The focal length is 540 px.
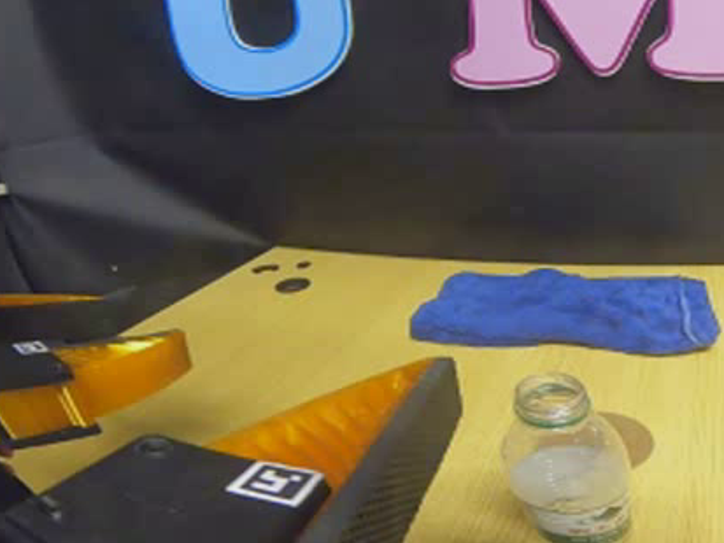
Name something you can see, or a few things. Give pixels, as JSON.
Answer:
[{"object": "water bottle", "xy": [567, 459]}]

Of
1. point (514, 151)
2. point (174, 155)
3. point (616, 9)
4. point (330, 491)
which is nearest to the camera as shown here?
point (330, 491)

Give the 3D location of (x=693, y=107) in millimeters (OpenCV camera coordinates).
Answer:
(327, -188, 435)

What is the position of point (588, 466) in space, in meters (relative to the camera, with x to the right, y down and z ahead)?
(0.097, 0.112, 0.226)

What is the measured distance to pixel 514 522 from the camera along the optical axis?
0.331 m

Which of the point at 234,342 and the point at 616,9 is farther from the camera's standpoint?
the point at 234,342

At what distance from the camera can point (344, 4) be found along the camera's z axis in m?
0.534

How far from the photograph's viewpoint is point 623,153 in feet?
1.663

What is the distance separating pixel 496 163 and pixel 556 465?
0.442 meters

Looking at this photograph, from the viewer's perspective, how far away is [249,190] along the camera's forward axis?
0.807m

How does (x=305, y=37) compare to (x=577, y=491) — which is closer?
(x=577, y=491)

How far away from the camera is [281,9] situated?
1.883 feet

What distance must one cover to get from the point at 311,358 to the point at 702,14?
0.577m

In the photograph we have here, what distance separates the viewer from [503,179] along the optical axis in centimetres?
59.6

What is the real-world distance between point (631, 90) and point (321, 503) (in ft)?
1.725

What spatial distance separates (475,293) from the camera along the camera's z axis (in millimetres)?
625

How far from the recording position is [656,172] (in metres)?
0.503

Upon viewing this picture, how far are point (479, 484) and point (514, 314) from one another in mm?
253
